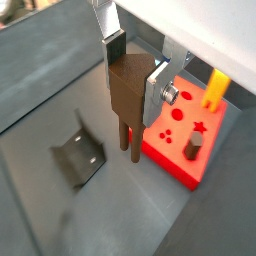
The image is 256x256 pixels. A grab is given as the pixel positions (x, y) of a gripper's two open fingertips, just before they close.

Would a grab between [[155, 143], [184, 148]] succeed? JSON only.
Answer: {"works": false, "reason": "finger_hits_object"}

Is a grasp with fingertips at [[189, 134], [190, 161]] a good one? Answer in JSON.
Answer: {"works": true}

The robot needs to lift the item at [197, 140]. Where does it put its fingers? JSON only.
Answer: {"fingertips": [[182, 140], [202, 155]]}

